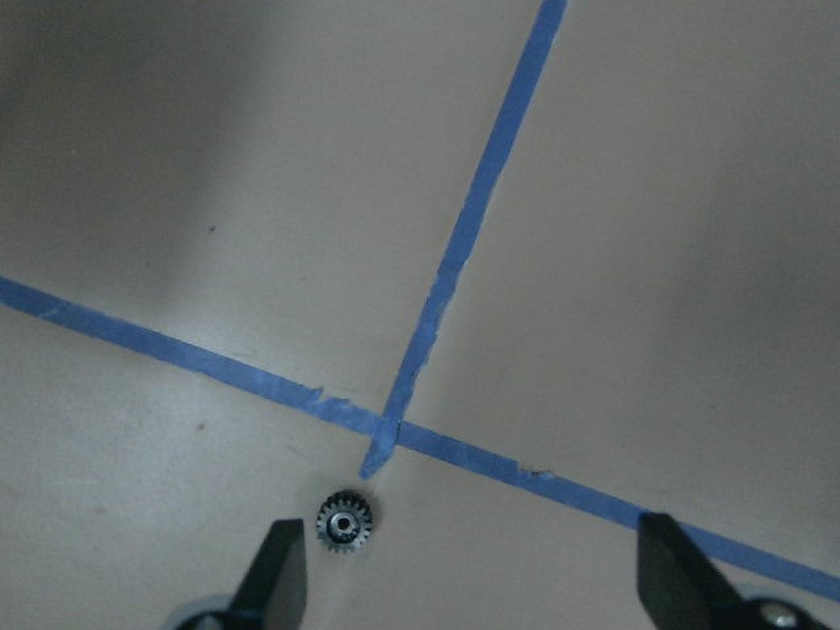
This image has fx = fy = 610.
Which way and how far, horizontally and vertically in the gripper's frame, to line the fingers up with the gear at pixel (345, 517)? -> 4.3 cm left, 3.2 cm down
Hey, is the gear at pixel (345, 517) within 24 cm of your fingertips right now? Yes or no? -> yes
